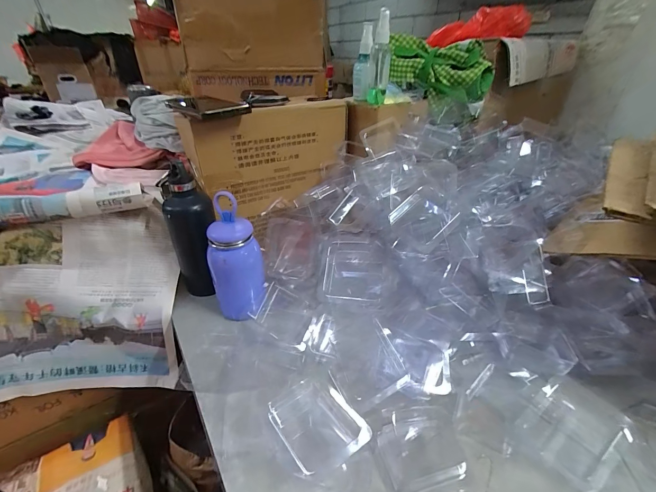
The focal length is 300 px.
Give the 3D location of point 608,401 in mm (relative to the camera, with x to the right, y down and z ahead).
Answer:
(334, 186, 361)

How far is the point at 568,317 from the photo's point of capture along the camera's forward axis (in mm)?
421

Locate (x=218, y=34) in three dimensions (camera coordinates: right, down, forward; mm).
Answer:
(-254, -489, 699)

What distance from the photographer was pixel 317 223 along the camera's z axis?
554 mm

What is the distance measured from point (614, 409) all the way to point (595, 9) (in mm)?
895

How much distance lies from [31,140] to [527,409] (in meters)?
1.155

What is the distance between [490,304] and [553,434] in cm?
15.0

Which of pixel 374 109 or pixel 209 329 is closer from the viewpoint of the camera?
pixel 209 329

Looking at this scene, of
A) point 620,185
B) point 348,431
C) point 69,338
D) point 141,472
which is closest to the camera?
point 348,431

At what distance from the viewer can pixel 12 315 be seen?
454 millimetres

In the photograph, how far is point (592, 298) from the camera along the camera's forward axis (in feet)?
1.461

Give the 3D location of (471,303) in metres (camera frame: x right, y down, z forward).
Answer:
(0.195, 0.079, 0.413)

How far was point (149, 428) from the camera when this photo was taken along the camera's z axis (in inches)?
26.63

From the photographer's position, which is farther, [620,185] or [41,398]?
[41,398]

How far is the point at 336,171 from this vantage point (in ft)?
1.986

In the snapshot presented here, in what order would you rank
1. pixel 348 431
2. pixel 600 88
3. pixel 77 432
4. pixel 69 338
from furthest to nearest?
1. pixel 600 88
2. pixel 77 432
3. pixel 69 338
4. pixel 348 431

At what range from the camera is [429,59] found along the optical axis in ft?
1.931

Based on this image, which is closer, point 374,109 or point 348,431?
point 348,431

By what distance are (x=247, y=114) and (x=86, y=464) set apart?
678 mm

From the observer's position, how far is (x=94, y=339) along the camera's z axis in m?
0.493

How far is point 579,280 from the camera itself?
460mm

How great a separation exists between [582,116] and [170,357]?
110.4 cm

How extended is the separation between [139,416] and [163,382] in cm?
26.5
